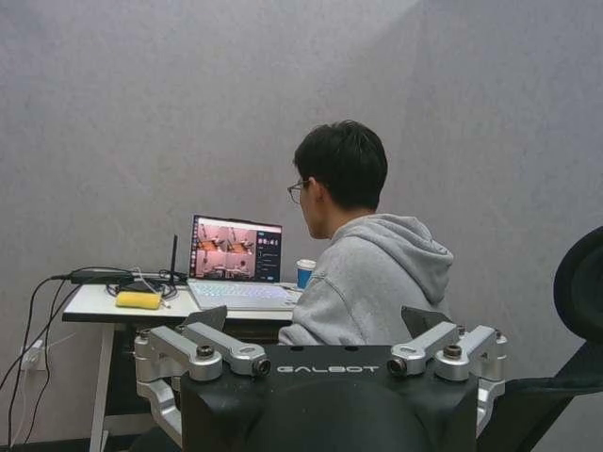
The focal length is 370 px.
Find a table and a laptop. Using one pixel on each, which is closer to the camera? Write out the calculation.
Table: pixel (104, 303), depth ≈ 99.6 cm
Laptop: pixel (235, 250), depth ≈ 135.6 cm
Comparison: 99.6 < 135.6
Closer to the camera: table
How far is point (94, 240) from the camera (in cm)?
136.4
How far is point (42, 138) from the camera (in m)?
1.275
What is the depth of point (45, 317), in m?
1.335
